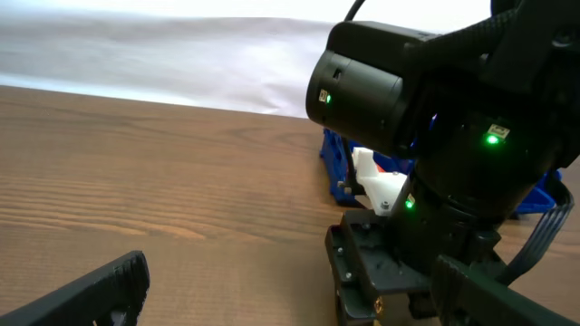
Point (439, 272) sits 8.8 cm from the camera.
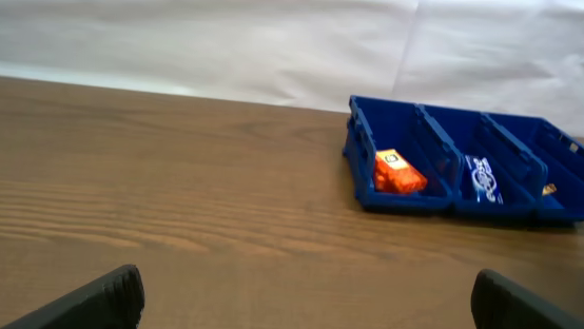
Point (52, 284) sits 27.2 cm from the camera.
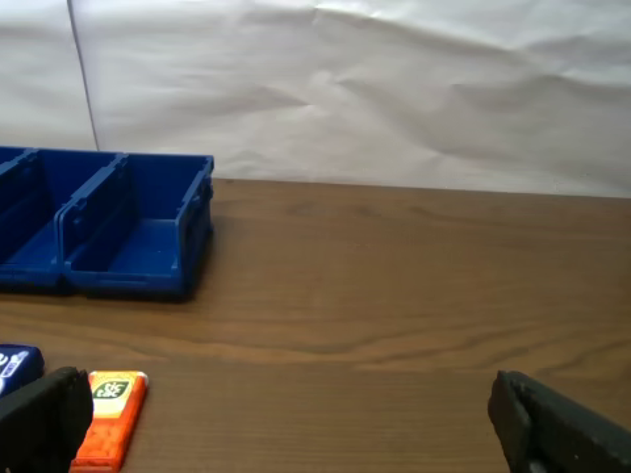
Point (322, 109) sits 56.6 cm from the camera.
